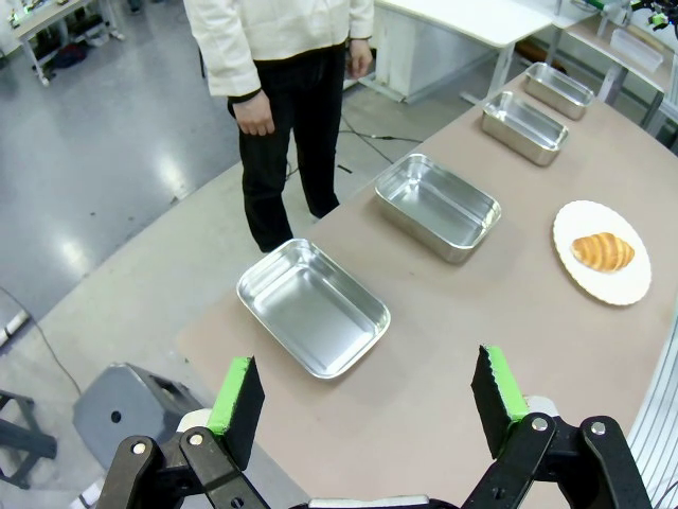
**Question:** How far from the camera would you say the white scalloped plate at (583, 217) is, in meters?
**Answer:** Approximately 0.617 m

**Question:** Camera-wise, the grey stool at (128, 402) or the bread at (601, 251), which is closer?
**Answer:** The bread

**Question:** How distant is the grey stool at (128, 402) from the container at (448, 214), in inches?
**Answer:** Approximately 35.3 in

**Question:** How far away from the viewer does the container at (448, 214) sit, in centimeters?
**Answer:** Approximately 61.7 cm

